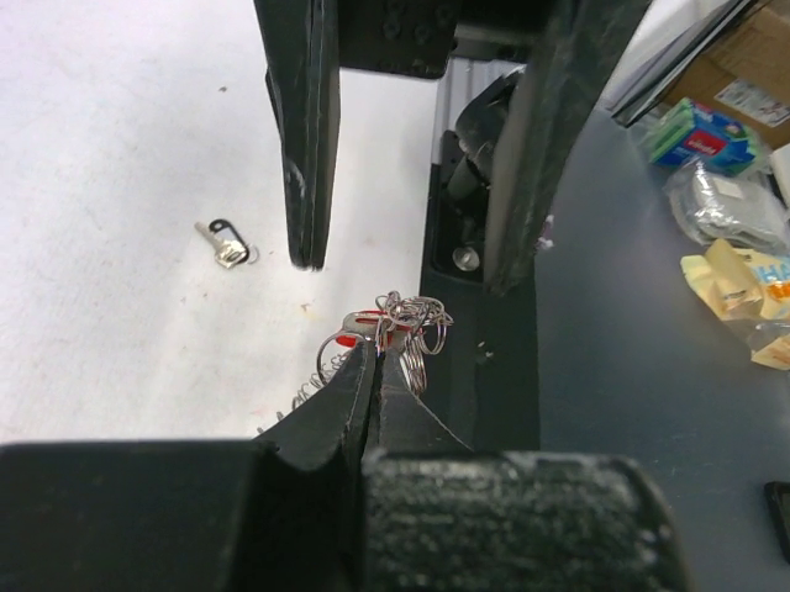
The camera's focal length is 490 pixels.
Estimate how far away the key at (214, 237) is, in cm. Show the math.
True size ≈ 5.1 cm
Edges: (198, 222), (237, 260)
Size in pixels = √((237 - 198)² + (260 - 222)²) = 54 px
Depth = focal length · true size / size in pixels = 490 · 5.1 / 54 = 46.3 cm
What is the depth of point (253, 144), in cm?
49.5
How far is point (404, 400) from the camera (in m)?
0.099
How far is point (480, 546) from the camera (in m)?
0.030
